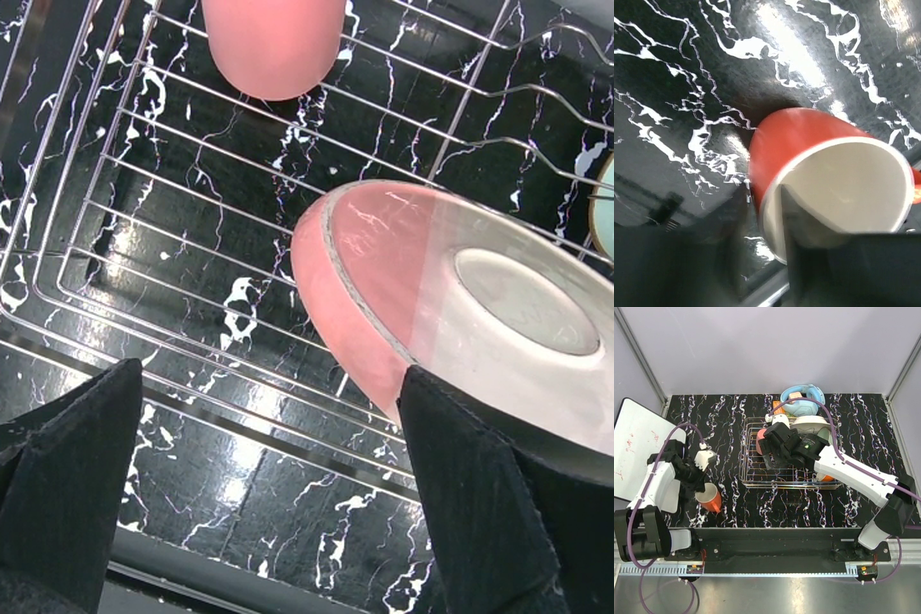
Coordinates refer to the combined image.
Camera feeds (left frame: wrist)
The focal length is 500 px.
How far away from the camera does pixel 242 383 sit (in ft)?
1.135

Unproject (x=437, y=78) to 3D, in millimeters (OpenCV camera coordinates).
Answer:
(85, -149, 332)

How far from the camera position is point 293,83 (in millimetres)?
283

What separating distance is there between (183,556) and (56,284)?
0.708ft

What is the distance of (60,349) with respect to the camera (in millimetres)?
334

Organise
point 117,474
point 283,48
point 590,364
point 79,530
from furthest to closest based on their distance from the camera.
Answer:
1. point 283,48
2. point 590,364
3. point 117,474
4. point 79,530

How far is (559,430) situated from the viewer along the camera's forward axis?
0.159 metres

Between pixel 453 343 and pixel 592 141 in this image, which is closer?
pixel 453 343

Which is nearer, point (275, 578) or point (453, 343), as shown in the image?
point (453, 343)

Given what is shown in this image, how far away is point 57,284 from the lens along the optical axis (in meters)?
0.329

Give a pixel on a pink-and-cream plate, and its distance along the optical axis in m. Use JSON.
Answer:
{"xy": [472, 308], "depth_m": 0.195}

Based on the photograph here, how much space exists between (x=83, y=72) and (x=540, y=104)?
30.0cm

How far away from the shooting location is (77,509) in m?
0.098

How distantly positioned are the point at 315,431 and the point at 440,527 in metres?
0.243

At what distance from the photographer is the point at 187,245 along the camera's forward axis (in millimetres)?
333

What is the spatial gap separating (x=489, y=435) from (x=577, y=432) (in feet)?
0.289

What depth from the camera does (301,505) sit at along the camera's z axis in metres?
0.359

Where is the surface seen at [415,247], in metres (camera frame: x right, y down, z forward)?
(0.046, -0.026, 0.221)

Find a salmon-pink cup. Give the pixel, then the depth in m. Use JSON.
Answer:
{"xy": [273, 43], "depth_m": 0.231}
